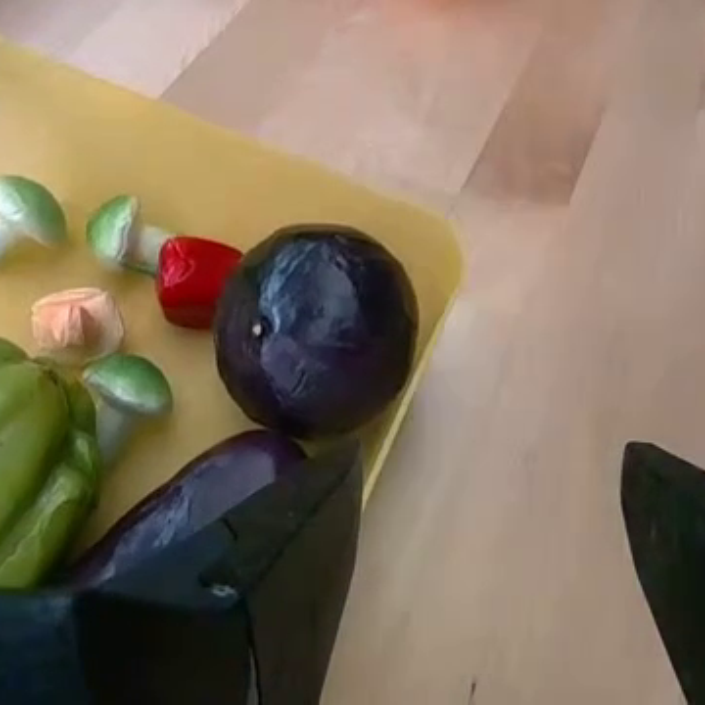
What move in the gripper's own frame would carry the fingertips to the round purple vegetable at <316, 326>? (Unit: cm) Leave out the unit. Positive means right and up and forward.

[-3.9, 0.3, 7.4]

